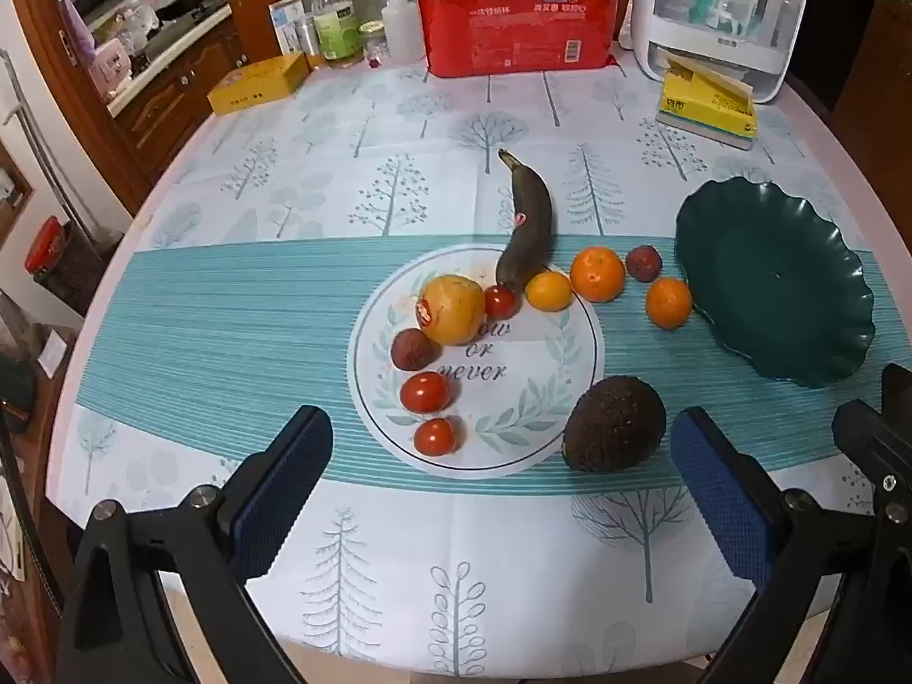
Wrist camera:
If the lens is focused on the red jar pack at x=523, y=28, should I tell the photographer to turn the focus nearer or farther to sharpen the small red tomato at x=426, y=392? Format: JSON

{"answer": "nearer"}

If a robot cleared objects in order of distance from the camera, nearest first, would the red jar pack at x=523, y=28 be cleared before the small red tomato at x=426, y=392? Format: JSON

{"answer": "no"}

